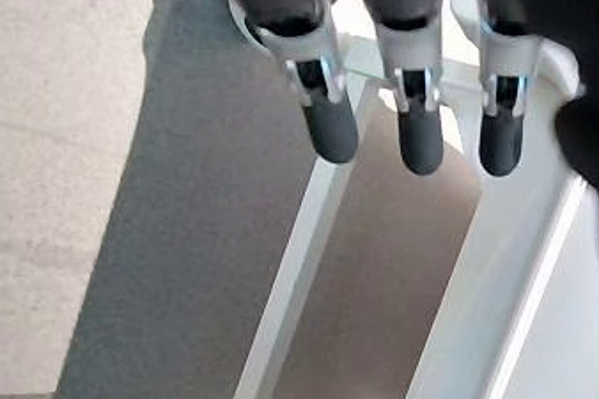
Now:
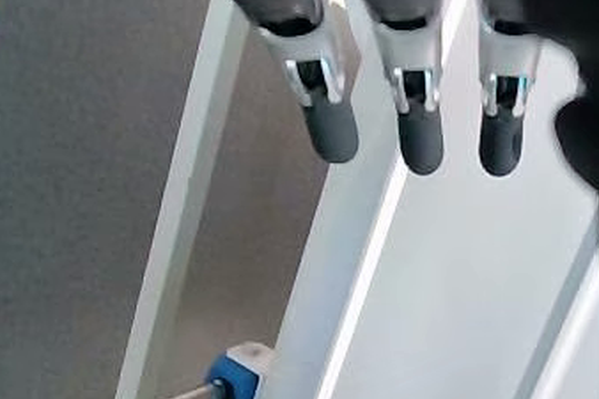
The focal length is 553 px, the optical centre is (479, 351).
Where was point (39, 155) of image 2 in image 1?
[159, 261]
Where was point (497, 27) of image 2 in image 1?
on the gripper
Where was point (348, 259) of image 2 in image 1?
[477, 362]
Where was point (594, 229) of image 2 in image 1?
out of view
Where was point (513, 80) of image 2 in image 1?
on the gripper
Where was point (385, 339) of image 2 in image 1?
out of view
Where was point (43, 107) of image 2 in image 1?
[168, 219]
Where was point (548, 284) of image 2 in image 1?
out of view
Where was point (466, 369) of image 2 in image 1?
out of view
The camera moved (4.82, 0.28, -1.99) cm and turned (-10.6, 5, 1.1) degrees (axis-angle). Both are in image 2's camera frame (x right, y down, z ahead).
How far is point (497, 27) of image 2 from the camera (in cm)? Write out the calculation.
In image 1: it moves with the camera, so can't triangulate
Depth ≈ 14.5 cm
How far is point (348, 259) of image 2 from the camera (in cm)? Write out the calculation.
In image 1: (477, 362)
Lens distortion: small
With the camera's turn undone = (477, 362) rotated by (10.6, -5, -1.1) degrees = (427, 259)
Disparity in x = 427 - 348 = 79 px
Pixels from centre = 427 - 479 = -52 px
Depth = (focal length · move right - pixels from centre · move ahead) / disparity = (553 · 4.82 - (-52) · (-1.99)) / 79 = (2665.46 - 103.48) / 79 = 2561.98 / 79 = 32.4 cm
